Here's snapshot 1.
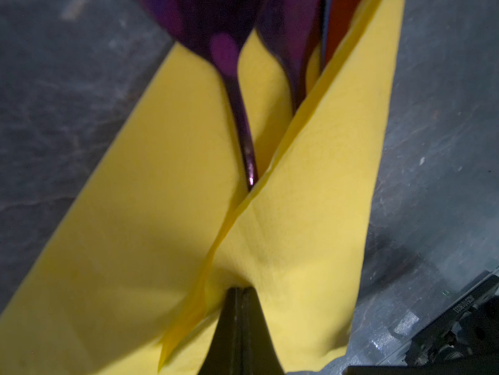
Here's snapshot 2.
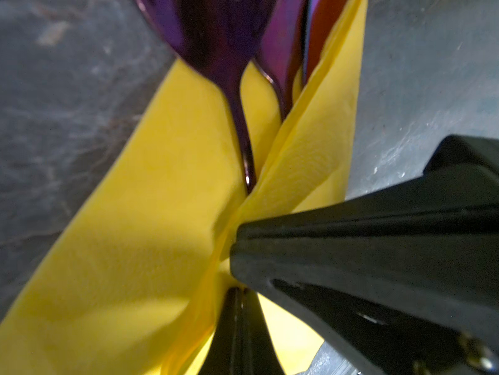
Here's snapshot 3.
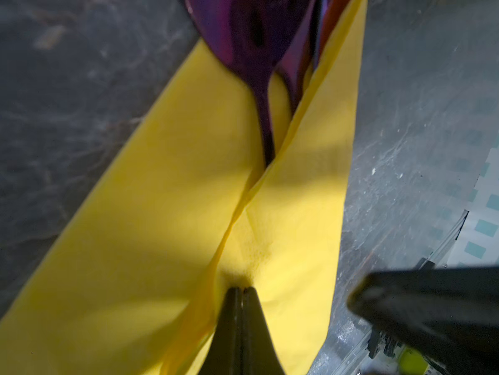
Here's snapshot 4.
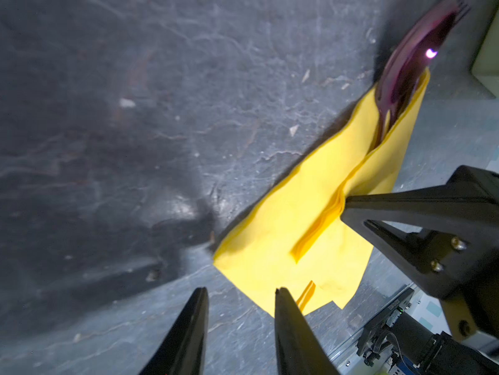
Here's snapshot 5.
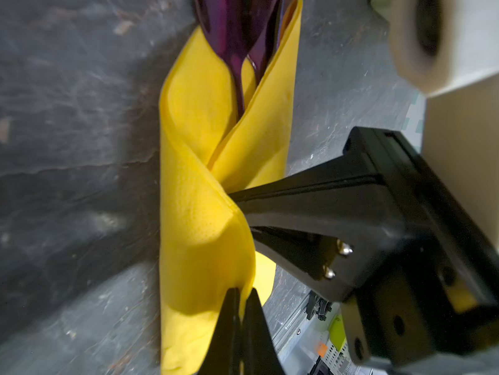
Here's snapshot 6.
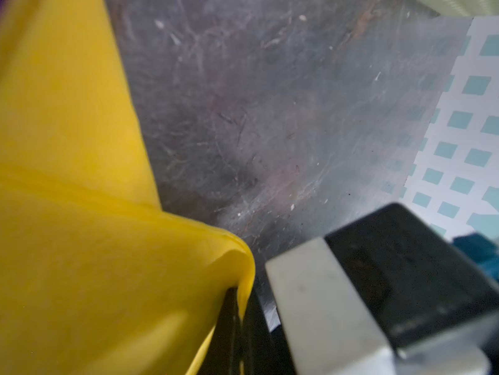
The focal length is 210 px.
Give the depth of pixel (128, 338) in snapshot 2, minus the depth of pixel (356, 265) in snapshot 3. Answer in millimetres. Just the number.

-116

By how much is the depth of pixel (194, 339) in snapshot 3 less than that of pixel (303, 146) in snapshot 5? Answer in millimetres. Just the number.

90

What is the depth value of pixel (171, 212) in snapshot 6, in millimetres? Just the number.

72

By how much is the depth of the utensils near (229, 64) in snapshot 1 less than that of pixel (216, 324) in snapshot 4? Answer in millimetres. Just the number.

76

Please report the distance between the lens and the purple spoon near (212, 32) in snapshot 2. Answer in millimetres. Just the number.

54

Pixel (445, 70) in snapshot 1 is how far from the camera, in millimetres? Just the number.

103

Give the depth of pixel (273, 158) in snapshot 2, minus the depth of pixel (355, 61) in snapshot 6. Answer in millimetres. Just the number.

-48

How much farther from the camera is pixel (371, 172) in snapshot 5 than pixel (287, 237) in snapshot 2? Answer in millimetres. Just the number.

24

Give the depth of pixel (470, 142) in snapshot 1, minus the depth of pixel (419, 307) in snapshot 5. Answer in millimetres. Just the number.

67

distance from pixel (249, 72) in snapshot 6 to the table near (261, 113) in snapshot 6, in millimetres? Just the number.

16

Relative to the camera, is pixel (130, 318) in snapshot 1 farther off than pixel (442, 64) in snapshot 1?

No

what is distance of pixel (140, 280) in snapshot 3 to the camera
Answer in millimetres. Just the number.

65

